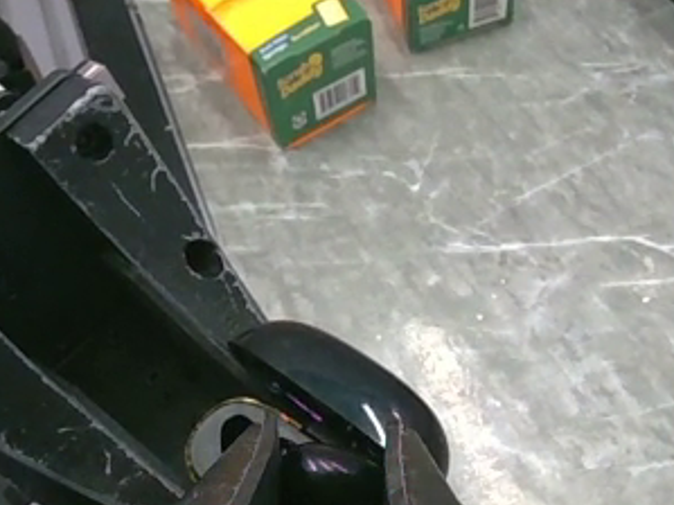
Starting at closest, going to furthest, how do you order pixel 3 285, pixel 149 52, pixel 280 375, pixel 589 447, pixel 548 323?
pixel 280 375, pixel 3 285, pixel 589 447, pixel 548 323, pixel 149 52

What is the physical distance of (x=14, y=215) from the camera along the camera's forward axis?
188 millimetres

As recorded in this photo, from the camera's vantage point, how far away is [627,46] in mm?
571

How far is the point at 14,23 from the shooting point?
640mm

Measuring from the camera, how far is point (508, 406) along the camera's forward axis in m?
0.445

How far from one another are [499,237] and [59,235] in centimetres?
34.2

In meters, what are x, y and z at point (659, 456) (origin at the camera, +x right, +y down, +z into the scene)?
(0.158, 0.100, 0.422)

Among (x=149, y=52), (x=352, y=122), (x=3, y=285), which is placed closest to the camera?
(x=3, y=285)

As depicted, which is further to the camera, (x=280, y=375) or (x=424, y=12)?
(x=424, y=12)

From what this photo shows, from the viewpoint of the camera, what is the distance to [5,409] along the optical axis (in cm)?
17.5

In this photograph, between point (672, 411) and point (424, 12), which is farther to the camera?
point (424, 12)

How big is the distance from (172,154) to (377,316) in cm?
17.9

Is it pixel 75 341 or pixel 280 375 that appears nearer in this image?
pixel 280 375

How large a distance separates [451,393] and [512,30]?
262mm

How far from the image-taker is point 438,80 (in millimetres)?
572

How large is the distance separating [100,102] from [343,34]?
0.345 metres

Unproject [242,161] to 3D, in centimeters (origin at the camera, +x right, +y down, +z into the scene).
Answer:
(-5.8, -5.5, 55.3)

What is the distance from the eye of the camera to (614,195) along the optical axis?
510mm

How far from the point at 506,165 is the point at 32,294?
1.236 feet

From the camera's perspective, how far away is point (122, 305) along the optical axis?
212 millimetres

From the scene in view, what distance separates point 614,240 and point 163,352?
0.341 m

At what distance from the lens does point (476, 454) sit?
1.420 feet

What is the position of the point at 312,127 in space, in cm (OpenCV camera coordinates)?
(-1.5, -7.5, 54.9)
